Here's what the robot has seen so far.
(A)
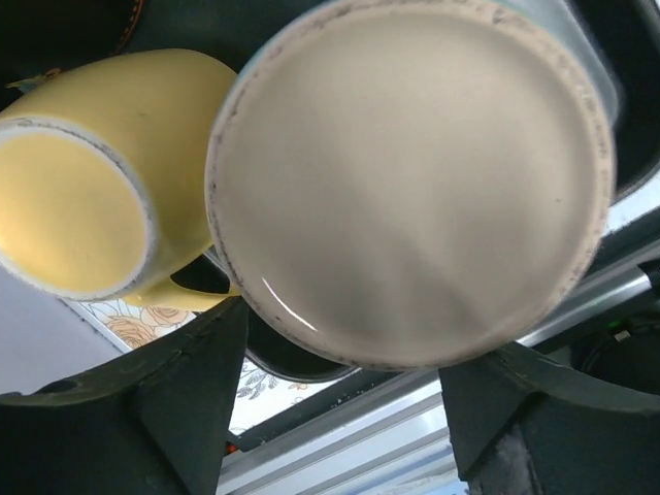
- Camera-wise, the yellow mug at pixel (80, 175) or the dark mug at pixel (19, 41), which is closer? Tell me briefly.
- It's the yellow mug.
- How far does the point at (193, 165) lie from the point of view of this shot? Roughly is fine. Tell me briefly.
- Somewhere near 14 centimeters.
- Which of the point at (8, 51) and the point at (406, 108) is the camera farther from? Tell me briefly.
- The point at (8, 51) is the more distant one.
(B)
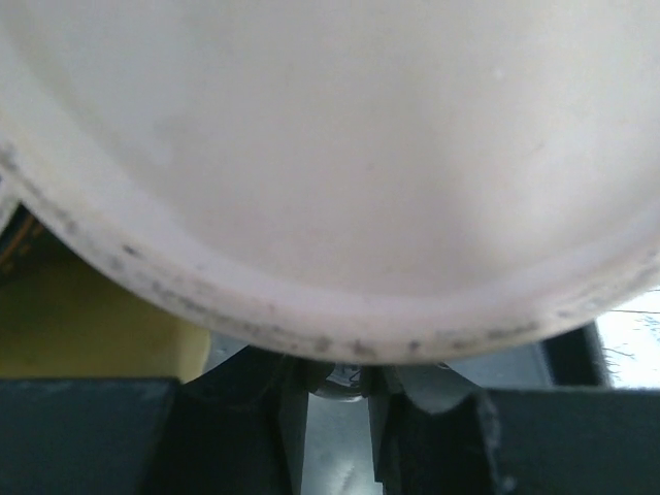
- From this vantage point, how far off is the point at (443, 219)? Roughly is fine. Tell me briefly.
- Roughly 9 centimeters.
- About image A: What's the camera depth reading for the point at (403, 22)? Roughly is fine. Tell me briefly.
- Maybe 8 centimeters.
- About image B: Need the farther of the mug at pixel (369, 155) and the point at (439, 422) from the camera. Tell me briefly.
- Looks like the mug at pixel (369, 155).
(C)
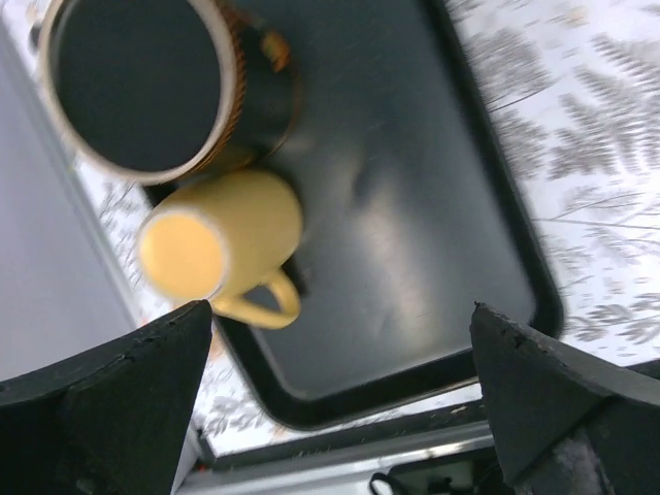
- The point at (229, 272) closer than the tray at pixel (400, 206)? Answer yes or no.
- Yes
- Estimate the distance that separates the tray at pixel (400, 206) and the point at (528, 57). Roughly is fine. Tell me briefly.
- 12 centimeters
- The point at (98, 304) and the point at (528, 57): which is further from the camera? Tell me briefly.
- The point at (98, 304) is further.
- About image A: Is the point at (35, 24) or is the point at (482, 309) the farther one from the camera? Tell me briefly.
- The point at (35, 24) is farther.
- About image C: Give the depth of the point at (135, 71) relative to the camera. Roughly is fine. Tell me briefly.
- Maybe 21 centimeters.
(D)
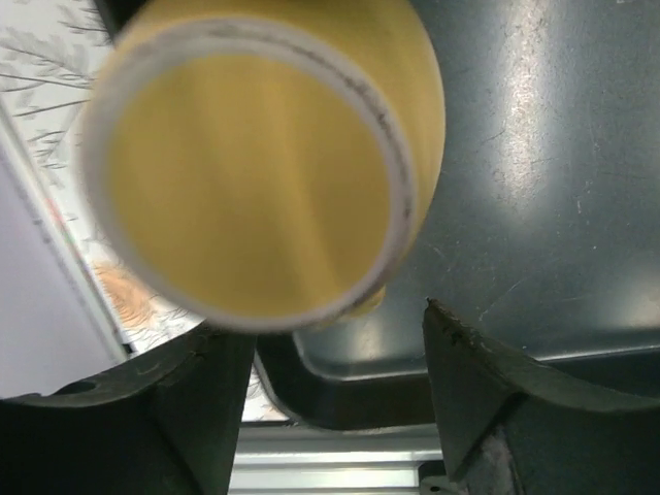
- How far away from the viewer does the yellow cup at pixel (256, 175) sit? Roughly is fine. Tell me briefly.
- Its depth is about 7 centimeters.
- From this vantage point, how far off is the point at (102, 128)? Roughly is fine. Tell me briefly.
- Depth: 7 centimeters.
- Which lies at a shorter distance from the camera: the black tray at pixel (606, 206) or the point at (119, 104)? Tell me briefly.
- The point at (119, 104) sits closer.
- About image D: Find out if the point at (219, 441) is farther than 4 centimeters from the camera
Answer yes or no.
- Yes
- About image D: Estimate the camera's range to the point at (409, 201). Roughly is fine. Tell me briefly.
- It's about 7 centimeters away.
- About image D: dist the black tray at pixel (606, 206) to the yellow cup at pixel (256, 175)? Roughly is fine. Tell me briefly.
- Estimated: 16 centimeters.
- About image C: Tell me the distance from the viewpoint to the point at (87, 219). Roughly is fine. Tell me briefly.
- Depth: 43 centimeters.
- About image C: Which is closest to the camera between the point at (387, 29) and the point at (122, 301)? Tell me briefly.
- The point at (387, 29) is the nearer one.
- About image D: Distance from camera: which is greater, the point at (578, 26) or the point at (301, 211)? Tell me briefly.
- That's the point at (578, 26).
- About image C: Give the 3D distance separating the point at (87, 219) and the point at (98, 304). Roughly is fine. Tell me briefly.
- I get 8 centimeters.
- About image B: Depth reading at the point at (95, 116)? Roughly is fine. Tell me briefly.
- 9 centimeters or so.
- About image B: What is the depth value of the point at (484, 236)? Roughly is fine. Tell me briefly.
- Estimated at 8 centimeters.
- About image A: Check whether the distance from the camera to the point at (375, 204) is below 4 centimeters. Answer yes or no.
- No
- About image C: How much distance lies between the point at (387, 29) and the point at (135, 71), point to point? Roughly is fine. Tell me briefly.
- Somewhere around 16 centimeters.
